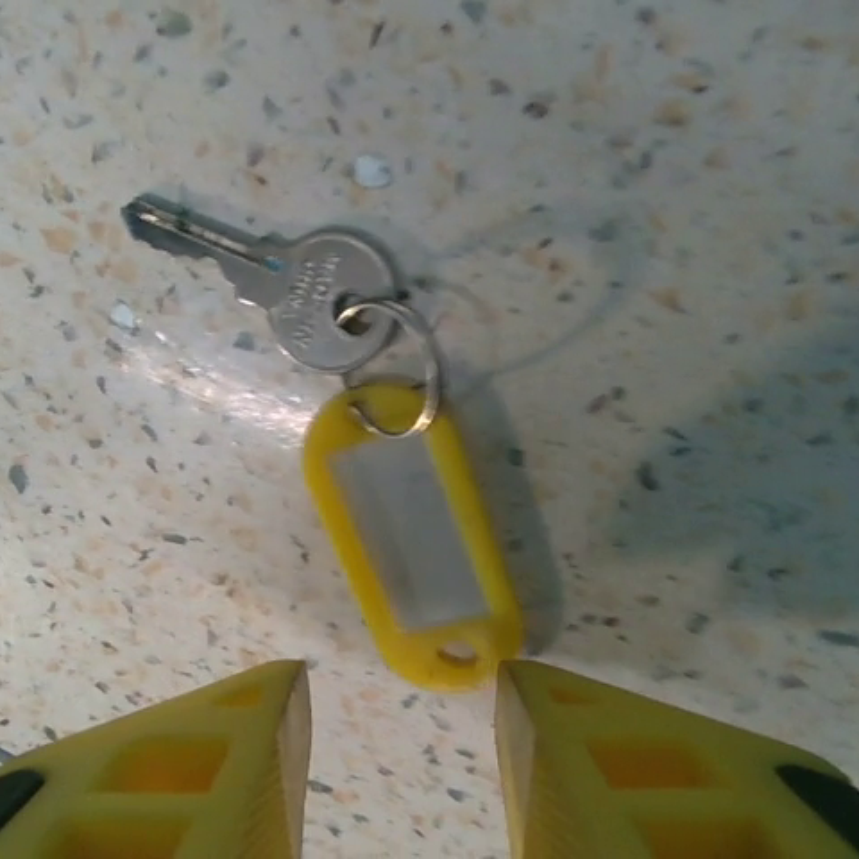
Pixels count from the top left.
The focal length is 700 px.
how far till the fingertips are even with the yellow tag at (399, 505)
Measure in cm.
1.7 centimetres
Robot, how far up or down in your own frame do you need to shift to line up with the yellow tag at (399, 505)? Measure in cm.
1.9 centimetres up
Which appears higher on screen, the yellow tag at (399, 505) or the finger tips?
the yellow tag at (399, 505)
